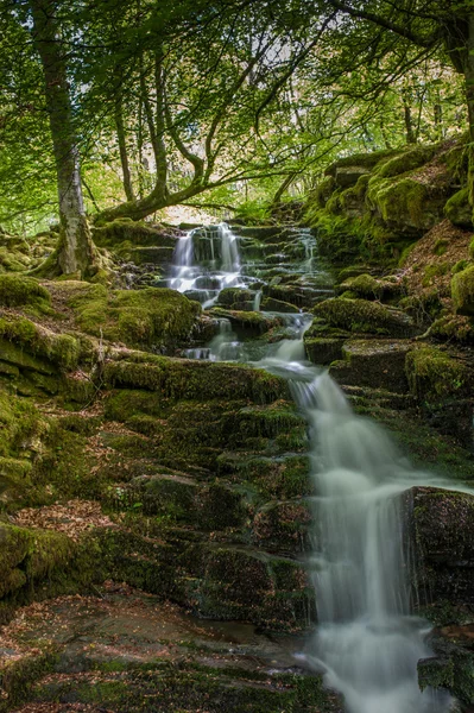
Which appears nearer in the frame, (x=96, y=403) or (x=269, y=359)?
(x=96, y=403)

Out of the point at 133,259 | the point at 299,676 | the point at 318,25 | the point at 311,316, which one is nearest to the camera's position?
the point at 299,676

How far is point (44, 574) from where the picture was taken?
12.9 ft

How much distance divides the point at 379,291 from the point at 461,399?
3.93 m

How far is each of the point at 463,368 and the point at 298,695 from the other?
4473 mm

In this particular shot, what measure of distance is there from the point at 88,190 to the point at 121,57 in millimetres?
15458

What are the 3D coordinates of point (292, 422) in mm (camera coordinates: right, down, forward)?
(694, 819, 5809)

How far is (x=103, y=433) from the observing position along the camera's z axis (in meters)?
5.73

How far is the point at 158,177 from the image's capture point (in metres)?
11.7

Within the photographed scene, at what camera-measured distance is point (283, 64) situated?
16.8 feet

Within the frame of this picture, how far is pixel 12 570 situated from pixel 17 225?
73.5ft

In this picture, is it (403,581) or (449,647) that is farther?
(403,581)

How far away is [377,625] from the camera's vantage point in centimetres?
412

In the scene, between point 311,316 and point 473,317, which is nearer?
point 473,317

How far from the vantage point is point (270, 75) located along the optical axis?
5.39m

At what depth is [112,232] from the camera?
15.3 meters

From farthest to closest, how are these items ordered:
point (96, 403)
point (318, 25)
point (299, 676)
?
point (96, 403)
point (318, 25)
point (299, 676)

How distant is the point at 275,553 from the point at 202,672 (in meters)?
1.32

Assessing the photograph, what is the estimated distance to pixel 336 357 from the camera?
7.80 meters

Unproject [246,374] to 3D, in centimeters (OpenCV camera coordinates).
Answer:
(13, 26, 654)

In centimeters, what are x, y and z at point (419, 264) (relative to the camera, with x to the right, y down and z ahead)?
(384, -193, 981)

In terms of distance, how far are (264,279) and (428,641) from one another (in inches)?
402

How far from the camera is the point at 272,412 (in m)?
5.88
